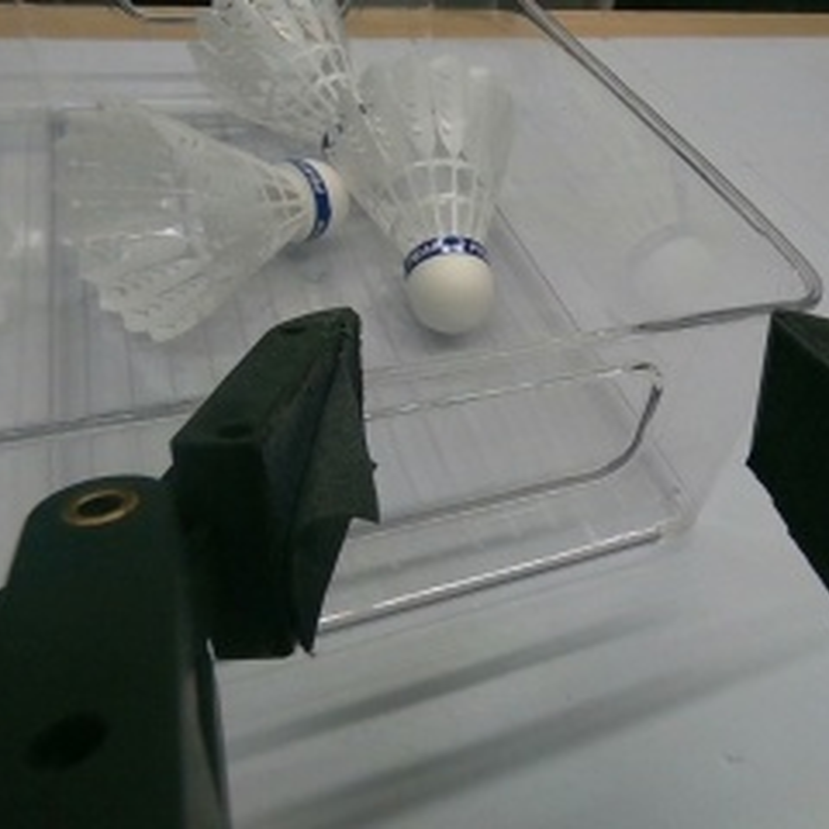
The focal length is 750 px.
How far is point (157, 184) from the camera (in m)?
0.189
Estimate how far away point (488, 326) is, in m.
0.242
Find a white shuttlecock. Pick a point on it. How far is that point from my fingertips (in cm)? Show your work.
Where the fingertips would meet: at (559, 383), depth ≈ 10.8 cm
White shuttlecock: at (181, 212), depth ≈ 19.2 cm
Forward = object depth - fingertip depth = 19.2 - 10.8 = 8.4 cm
Right of the fingertips ≈ -9.4 cm
Down from the fingertips ≈ -4.8 cm
Total distance = √(forward² + right² + down²) = √(8.4² + (-9.4)² + (-4.8)²) = 13.5 cm
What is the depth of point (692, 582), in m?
0.185
